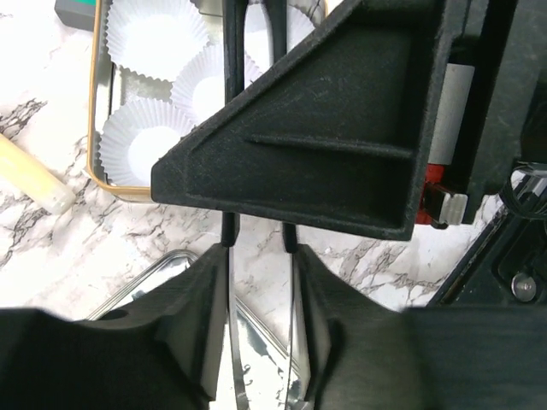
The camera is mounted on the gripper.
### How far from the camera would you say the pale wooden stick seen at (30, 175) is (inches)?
10.1 inches

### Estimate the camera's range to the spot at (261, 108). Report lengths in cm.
9.8 centimetres

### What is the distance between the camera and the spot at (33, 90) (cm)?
28.0 centimetres

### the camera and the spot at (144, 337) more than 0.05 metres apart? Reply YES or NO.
YES

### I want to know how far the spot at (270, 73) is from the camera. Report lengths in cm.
9.3 centimetres

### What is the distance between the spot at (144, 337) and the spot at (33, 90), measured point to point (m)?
0.310 metres

